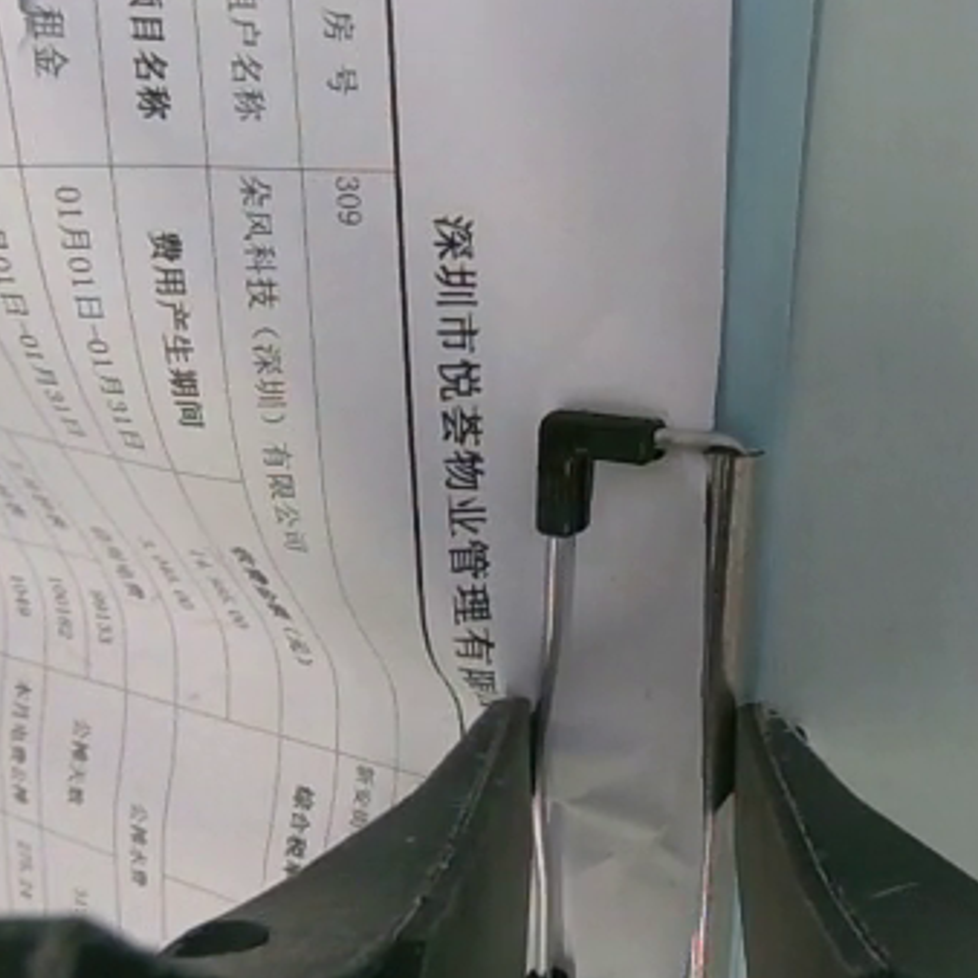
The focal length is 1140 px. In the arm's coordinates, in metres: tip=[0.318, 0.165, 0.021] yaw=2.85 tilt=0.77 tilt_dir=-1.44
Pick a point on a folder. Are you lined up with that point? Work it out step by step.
Folder: pixel (776, 73)
Where the gripper would land if lowered straight down: (651, 696)
Offset right in the image ≈ 0.017 m
Offset up in the image ≈ 0.078 m
Image right, in the arm's axes = (cos(yaw), sin(yaw)) = (cos(2.85), sin(2.85)) = (-0.958, 0.287)
Image up, in the arm's axes = (-sin(yaw), cos(yaw)) = (-0.287, -0.958)
Move = offset right × image right + offset up × image up = 0.017 × (-0.958, 0.287) + 0.078 × (-0.287, -0.958) = (-0.039, -0.070) m
Goal = tip + move = (0.318, 0.165) + (-0.039, -0.070) = (0.279, 0.095) m
Distance to move = √((-0.039)² + (-0.070)²) = 0.080 m
Lined up (within 0.02 m)? 0.080 ≥ 0.02, so no
